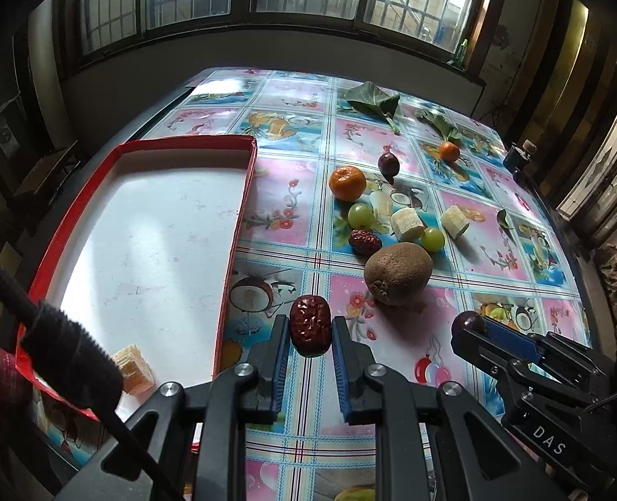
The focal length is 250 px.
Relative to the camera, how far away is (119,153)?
0.24 meters

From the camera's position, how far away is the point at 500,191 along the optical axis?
34.0 cm

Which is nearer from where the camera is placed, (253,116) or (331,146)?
(331,146)

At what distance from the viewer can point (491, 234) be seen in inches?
10.42

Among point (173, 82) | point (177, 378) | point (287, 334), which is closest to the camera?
point (287, 334)

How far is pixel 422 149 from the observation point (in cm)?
36.0

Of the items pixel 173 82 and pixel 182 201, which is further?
pixel 173 82

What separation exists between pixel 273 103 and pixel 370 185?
25.9 centimetres

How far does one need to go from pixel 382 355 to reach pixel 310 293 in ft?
0.24

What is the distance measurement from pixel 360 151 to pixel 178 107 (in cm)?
35.3

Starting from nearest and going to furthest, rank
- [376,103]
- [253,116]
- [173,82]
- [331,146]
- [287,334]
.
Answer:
[287,334] → [331,146] → [253,116] → [376,103] → [173,82]

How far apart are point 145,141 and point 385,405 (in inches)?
13.73

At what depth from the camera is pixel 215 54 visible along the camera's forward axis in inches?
36.02

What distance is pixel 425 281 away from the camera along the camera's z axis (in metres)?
0.17

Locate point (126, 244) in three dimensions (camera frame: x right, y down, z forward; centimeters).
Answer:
(-17.1, -0.7, 18.9)

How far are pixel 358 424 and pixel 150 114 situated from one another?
51.9 centimetres

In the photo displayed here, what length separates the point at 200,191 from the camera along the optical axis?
237 mm

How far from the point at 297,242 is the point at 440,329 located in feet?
0.48

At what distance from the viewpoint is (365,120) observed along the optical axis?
0.39 meters

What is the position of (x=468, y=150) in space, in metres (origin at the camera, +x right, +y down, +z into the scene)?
(0.333, -0.213, 0.412)

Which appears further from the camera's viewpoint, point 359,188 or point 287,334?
point 359,188

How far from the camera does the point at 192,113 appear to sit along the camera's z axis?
1.164 ft

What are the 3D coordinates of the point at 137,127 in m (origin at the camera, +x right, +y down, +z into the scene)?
(-0.292, -0.214, 0.315)
